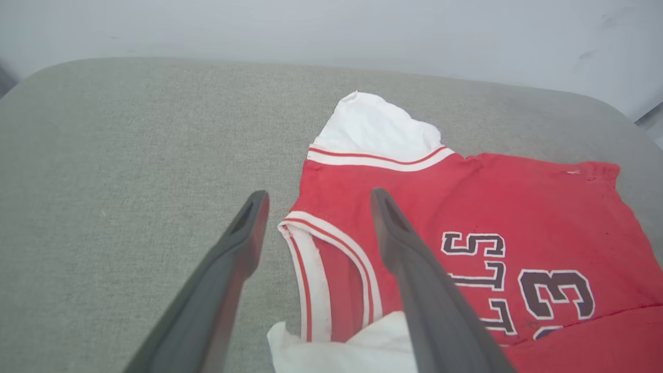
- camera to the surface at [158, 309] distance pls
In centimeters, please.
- 18 cm
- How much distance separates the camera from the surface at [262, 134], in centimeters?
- 29 cm
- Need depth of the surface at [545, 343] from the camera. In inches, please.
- 8 in
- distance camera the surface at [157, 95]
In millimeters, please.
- 311 mm
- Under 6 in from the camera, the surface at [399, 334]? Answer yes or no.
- No
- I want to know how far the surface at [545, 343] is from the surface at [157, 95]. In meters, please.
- 0.48 m
